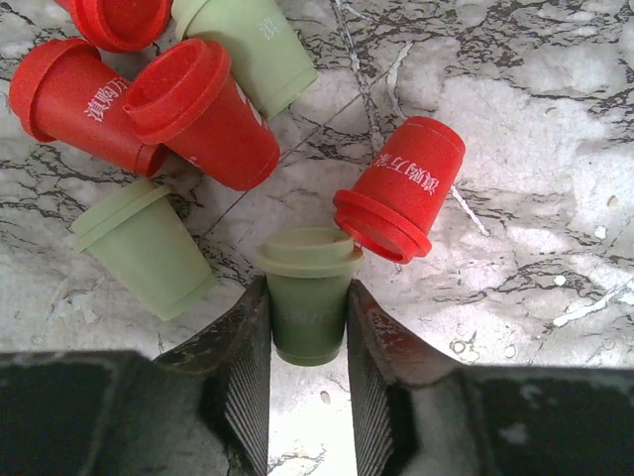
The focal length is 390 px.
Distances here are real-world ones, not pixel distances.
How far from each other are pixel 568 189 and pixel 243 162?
0.123 meters

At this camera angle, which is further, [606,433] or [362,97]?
[362,97]

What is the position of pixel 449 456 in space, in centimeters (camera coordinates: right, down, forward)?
(1.3, 2.1, 3.7)

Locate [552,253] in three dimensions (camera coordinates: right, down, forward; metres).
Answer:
(0.092, 0.005, 0.150)

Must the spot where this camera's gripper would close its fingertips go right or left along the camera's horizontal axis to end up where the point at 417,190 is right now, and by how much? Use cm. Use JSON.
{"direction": "right", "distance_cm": 3.7}

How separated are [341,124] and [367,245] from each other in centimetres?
4.7

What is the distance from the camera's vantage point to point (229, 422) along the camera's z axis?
71 mm

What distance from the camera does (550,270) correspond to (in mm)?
151

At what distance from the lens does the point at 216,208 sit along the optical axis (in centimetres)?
15.0

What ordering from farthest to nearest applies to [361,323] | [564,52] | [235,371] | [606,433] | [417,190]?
[564,52] > [417,190] > [361,323] > [235,371] > [606,433]

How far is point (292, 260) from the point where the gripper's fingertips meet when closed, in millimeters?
32

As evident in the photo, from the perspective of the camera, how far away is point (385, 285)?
0.499 feet

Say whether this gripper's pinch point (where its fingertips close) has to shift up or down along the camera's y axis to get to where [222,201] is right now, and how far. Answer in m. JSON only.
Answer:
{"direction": "up", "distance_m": 0.032}

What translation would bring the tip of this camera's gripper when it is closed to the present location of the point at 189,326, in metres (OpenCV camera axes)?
(-0.044, 0.017, 0.005)

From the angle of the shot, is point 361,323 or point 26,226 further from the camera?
point 26,226

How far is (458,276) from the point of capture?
5.97 inches

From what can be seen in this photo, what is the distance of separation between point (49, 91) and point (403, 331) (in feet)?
0.402

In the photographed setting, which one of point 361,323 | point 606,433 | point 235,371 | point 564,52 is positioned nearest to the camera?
point 606,433

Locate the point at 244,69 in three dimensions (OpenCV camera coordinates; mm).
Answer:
(-22, -52, 120)

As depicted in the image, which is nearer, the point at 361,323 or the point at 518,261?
the point at 361,323

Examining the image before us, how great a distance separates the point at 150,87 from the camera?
110mm

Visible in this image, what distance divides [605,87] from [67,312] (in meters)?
0.226

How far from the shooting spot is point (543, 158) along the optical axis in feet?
0.482

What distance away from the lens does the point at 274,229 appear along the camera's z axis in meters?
0.151

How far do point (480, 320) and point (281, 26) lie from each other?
0.423 ft

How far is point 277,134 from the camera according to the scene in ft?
0.483
